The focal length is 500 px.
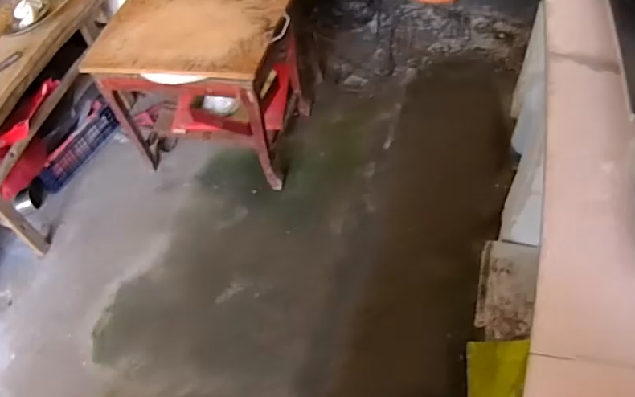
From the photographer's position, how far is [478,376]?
122.0 cm

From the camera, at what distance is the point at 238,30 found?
4.185 ft

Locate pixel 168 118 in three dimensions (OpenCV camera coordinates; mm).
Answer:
(-562, -300, 1796)

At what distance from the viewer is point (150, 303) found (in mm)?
1528

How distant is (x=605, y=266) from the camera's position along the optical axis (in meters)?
0.60

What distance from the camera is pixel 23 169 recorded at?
1.48 meters

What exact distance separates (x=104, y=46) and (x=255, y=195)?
715mm

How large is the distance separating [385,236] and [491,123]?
1.916ft

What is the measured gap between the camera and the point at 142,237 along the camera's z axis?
5.350ft

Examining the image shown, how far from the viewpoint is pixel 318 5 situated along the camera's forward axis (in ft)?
6.90

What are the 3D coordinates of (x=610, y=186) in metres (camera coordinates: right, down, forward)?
(0.443, -0.021, 0.662)

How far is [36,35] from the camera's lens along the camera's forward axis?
4.333 feet

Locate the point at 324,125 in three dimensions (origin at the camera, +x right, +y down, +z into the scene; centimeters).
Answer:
(2.3, -26.8, 182.8)

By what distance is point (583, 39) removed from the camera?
85.6 centimetres

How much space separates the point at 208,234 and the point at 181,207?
6.03 inches
